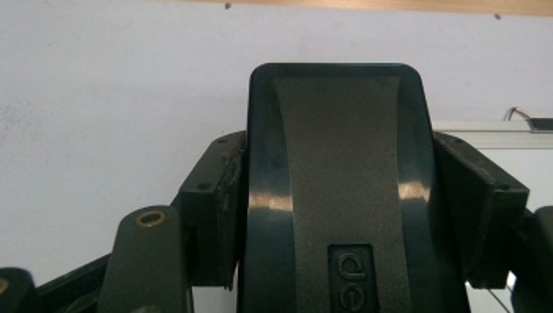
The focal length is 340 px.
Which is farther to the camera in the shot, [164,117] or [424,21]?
[424,21]

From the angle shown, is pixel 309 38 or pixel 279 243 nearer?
pixel 279 243

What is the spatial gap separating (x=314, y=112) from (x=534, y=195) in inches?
5.48

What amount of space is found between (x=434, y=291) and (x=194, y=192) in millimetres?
51

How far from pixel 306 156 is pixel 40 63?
0.645ft

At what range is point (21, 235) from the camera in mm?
152

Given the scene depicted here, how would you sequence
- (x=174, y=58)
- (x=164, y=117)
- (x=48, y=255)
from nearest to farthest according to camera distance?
(x=48, y=255)
(x=164, y=117)
(x=174, y=58)

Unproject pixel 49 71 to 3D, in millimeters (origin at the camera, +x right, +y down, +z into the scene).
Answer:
(-128, -48, 202)

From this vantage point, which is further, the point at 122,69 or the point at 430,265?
the point at 122,69

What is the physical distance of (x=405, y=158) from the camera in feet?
0.264

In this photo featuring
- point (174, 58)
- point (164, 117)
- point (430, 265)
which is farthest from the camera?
point (174, 58)

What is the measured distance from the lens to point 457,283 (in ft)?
0.223

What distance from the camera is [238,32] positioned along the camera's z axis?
22.7cm

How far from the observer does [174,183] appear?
0.545ft

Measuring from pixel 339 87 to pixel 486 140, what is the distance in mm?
121

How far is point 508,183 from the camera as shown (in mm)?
65

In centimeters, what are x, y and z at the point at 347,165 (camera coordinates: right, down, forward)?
(1.7, 0.2, 7.9)

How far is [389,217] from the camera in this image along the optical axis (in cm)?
7.3

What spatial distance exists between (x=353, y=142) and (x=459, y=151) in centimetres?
2.5

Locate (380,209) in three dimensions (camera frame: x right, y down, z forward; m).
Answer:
(0.023, 0.012, 0.074)

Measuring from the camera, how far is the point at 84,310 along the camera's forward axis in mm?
62

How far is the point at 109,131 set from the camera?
0.181 metres
